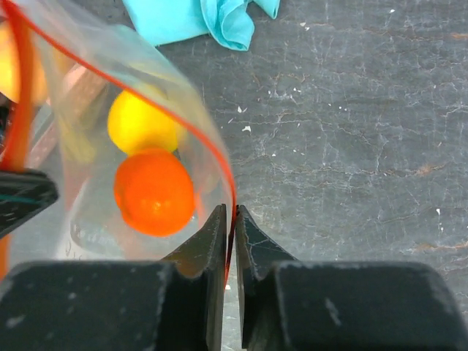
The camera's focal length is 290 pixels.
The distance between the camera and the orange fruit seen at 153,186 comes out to 22.9 cm.
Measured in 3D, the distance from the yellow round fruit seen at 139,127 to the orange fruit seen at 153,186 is 6.6 cm.
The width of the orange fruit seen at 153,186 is 6.2 cm.
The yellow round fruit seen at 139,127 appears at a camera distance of 26.1 cm.
